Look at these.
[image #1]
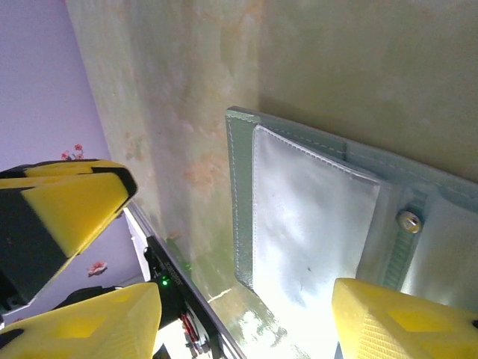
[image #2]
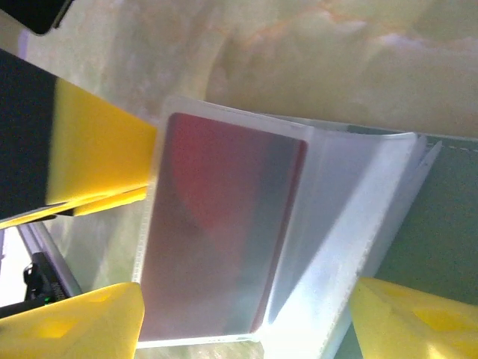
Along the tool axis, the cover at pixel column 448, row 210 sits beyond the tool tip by 1.0 cm.
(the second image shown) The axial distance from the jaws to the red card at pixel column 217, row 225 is 1.6 cm.
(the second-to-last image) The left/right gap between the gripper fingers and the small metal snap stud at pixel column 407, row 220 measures 4.3 cm right.
